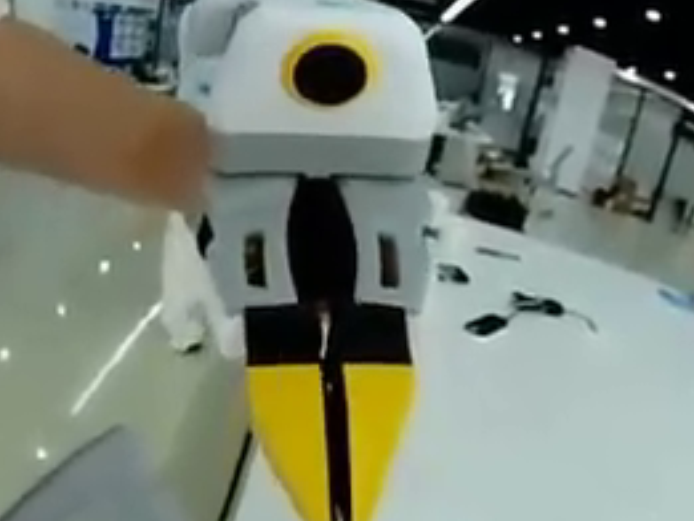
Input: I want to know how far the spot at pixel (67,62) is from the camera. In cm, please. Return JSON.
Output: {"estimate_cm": 31}
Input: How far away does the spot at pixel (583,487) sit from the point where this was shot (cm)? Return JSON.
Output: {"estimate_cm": 62}
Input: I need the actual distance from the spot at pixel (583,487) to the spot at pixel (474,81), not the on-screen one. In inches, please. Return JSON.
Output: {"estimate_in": 257}
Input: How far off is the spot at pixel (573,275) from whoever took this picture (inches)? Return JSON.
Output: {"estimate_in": 59}
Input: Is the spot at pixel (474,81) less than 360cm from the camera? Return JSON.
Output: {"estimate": false}
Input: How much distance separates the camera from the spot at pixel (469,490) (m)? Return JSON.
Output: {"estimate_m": 0.58}
